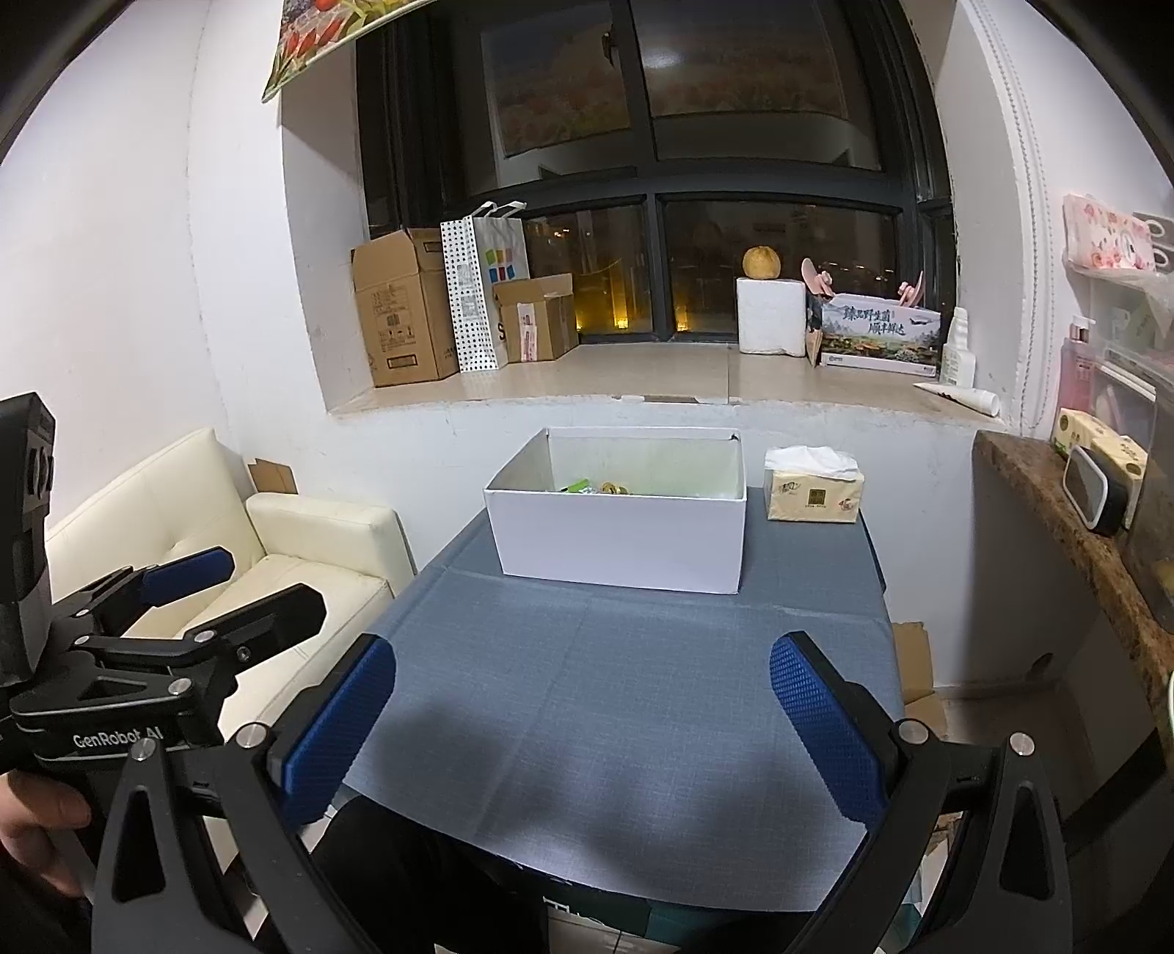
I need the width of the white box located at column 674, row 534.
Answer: Around 28.0cm
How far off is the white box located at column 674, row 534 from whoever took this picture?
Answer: Around 45.7cm
